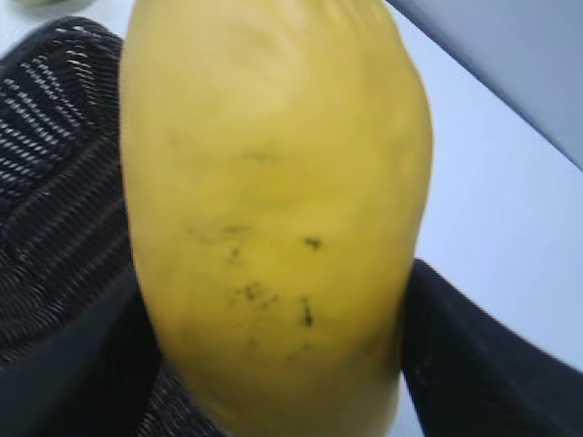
Tell me: the surface at column 511, row 62 or the mango seen at column 270, row 209, which is nearer the camera?
The mango seen at column 270, row 209.
Tell me: the surface at column 570, row 243 or the surface at column 4, row 104, which is nearer the camera?
The surface at column 4, row 104.
Tell me: the surface at column 408, row 380 or the surface at column 166, row 291, which is nearer the camera?
The surface at column 166, row 291.
